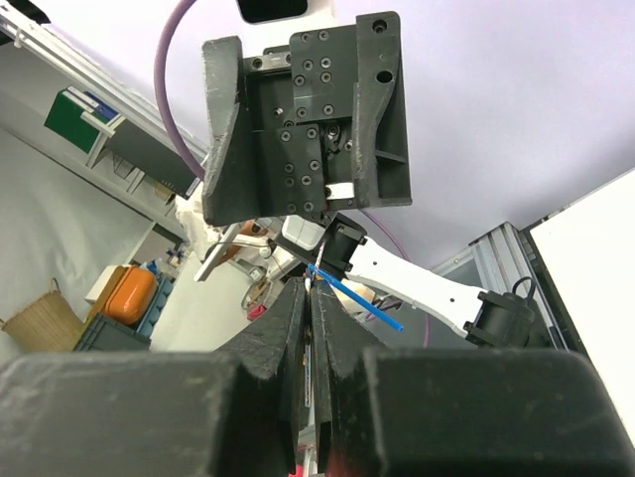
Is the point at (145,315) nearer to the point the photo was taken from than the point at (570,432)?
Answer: No.
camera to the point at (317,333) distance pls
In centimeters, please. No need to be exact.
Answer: About 10cm.
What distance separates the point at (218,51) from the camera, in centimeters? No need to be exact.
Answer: About 21cm.
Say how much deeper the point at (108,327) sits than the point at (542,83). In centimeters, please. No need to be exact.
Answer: About 151cm.
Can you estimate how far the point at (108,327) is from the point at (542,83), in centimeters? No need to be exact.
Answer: About 223cm.
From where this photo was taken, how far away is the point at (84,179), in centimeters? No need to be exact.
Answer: About 292cm.
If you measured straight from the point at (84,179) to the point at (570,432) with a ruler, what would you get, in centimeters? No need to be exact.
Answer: About 341cm.
